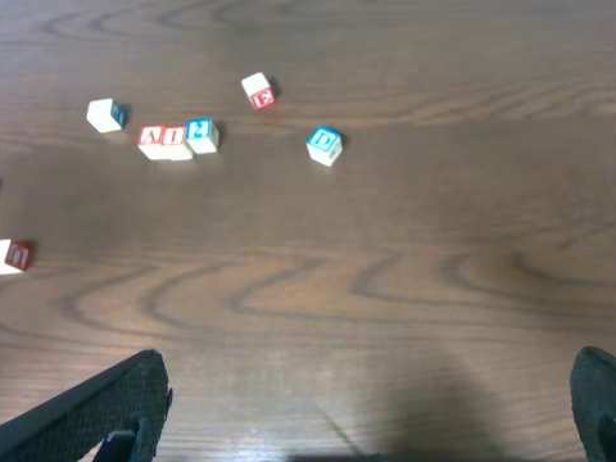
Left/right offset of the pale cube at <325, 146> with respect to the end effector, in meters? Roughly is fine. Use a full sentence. The side-to-side move that centers the gripper on the pale cube at <325, 146> is 0.05 m to the left.
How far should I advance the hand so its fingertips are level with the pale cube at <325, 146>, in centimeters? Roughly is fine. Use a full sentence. In the gripper's forward direction, the gap from the tips to the pale cube at <325, 146> measures 41 cm.
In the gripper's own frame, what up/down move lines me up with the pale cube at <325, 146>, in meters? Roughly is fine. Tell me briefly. Move 0.04 m down.
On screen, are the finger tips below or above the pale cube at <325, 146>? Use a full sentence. The finger tips appear below the pale cube at <325, 146> in the shot.
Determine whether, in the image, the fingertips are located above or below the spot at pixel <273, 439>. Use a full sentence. In the image, the fingertips are above the spot at pixel <273, 439>.
